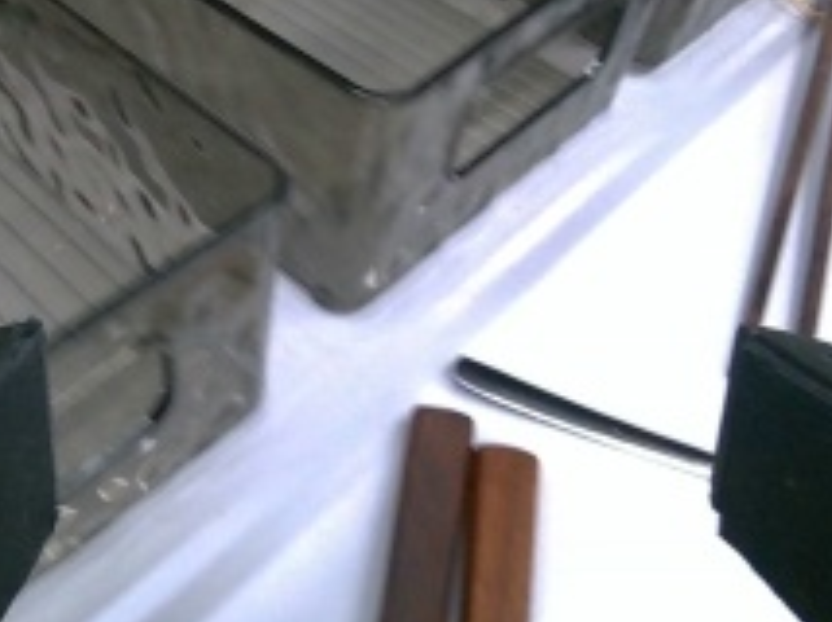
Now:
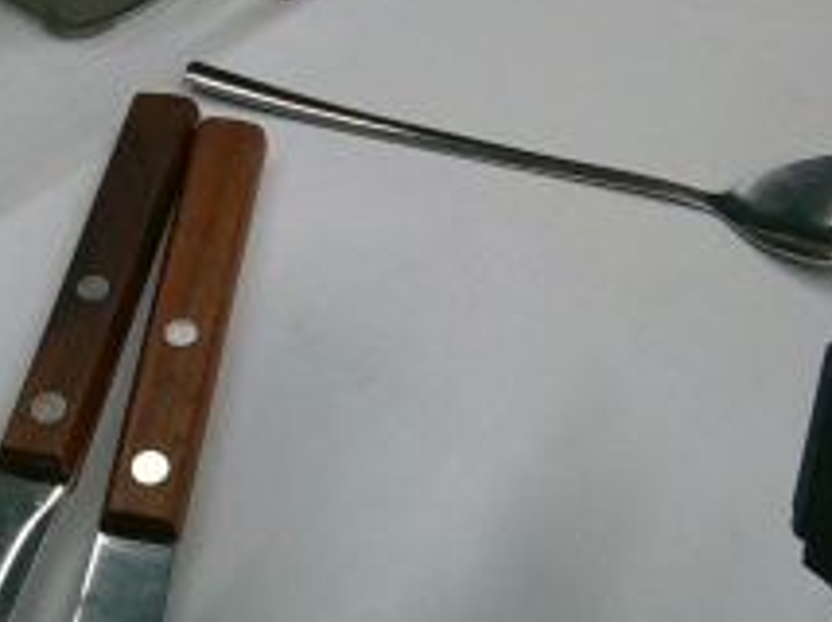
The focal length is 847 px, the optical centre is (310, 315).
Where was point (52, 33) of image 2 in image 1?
[321, 305]
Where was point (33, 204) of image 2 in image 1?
[328, 517]
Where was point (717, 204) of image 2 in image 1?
out of view
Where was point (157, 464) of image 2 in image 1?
out of view
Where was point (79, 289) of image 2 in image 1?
out of view
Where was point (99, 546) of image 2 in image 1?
out of view
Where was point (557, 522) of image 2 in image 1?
out of view
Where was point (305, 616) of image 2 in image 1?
out of view
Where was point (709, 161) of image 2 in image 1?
out of view
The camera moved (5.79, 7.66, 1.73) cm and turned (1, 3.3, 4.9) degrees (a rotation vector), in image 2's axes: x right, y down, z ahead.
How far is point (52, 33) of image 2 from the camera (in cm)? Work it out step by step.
In image 1: (321, 305)
Lens distortion: small
Without the rotation = (321, 305) rotated by (-1, -3.3, -4.9) degrees = (272, 321)
Shift in y = 321 - 33 = 288 px
Pixels from centre = 321 - 315 = 6 px
Depth = (focal length * move down - pixels from centre * move ahead) / shift = (847 * 7.66 - 6 * 1.73) / 288 = (6488.02 - 10.38) / 288 = 6477.64 / 288 = 22.5 cm
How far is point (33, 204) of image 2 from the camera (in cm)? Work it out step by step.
In image 1: (328, 517)
Lens distortion: small
Without the rotation = (328, 517) rotated by (-1, -3.3, -4.9) degrees = (297, 532)
Shift in y = 532 - 204 = 328 px
Pixels from centre = 532 - 315 = 217 px
Depth = (focal length * move down - pixels from centre * move ahead) / shift = (847 * 7.66 - 217 * 1.73) / 328 = (6488.02 - 375.41) / 328 = 6112.61 / 328 = 18.6 cm
